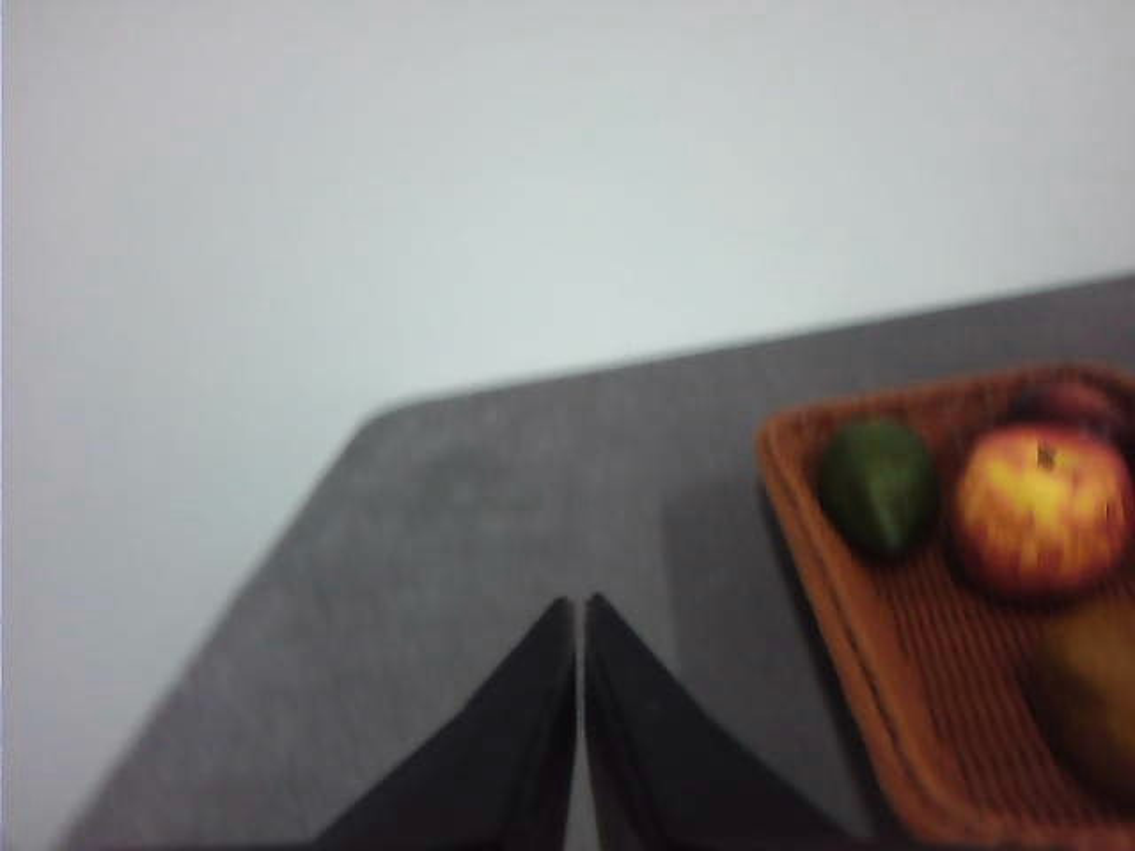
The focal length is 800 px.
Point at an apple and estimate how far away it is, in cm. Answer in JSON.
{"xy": [1041, 513], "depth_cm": 32.1}
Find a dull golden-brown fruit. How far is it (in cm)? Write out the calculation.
Pixel: (1086, 655)
Edge pixels: (1083, 607), (1083, 779)
Size in the image = 779 − 607 = 172 px
Real size ≈ 5.7 cm
Depth = focal length × real size / size in the image = 800 × 5.7 / 172 = 26.5 cm
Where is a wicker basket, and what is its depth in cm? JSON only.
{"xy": [928, 655], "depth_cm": 33.9}
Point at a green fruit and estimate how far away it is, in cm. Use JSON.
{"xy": [876, 465], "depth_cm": 38.8}
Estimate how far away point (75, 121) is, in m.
0.68
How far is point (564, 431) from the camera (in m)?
0.65
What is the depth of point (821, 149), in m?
0.68
